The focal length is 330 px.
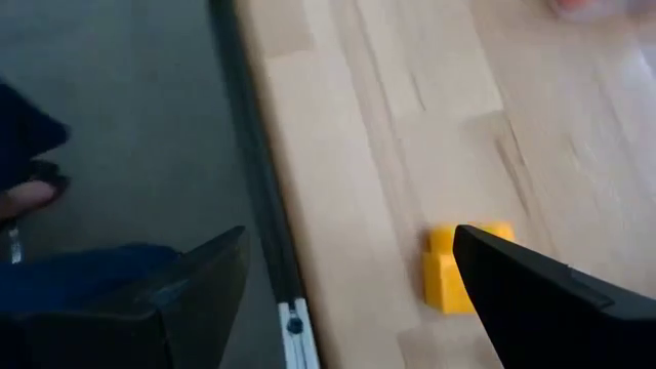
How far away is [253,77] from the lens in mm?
270

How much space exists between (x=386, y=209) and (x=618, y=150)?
0.203m

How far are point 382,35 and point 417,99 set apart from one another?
0.063m

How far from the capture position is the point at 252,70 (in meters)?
0.271

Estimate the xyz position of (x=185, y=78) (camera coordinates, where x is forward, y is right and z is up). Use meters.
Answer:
(1.135, -0.482, 0.364)

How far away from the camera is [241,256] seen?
8.2 centimetres

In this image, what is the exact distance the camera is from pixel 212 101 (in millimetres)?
1132

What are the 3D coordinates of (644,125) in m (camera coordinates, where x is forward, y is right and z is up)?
(0.279, 0.269, 0.050)

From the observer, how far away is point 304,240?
25.3 cm

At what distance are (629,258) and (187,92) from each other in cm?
118.3

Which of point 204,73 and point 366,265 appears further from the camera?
point 204,73

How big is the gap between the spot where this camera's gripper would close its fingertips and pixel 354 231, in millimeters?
148

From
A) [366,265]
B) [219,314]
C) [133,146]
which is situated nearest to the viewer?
[219,314]

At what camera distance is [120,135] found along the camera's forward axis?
1.096 metres

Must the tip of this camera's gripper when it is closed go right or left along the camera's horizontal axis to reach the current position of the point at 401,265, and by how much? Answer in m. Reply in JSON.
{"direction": "right", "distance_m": 0.046}

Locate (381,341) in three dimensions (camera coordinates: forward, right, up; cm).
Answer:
(24.5, 4.1, -11.6)

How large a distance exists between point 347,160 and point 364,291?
0.330ft

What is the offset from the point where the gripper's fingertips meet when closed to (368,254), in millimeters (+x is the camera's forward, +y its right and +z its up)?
(145, 22, -34)

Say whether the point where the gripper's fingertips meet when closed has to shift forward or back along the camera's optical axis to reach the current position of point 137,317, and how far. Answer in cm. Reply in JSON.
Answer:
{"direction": "back", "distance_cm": 6.1}

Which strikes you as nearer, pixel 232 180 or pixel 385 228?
pixel 385 228

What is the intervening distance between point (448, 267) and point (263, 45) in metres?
0.222

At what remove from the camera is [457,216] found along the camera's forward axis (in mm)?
261

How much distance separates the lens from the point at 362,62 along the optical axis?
276 mm

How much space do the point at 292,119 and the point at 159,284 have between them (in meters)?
0.214

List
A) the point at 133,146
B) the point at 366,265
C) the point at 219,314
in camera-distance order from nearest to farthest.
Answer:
1. the point at 219,314
2. the point at 366,265
3. the point at 133,146

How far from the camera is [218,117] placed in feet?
3.694

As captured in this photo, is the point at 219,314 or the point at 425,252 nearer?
the point at 219,314
